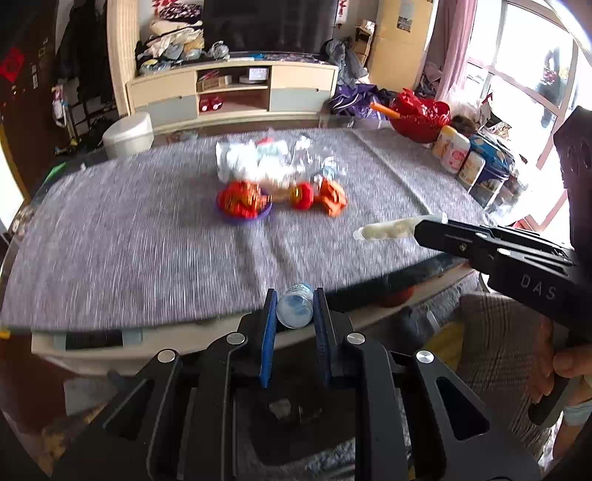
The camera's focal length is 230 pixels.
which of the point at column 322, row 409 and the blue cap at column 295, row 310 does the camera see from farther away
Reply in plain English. The point at column 322, row 409 lies farther out.
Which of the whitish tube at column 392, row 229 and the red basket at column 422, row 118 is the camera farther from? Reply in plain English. The more distant is the red basket.
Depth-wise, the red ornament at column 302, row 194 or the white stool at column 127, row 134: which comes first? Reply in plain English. The red ornament, I think.
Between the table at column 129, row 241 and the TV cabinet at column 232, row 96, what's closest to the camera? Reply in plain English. The table.
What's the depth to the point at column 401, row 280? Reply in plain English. The camera is 467 mm from the point at column 401, row 280.
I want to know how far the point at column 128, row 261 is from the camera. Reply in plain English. It's 227 mm away.
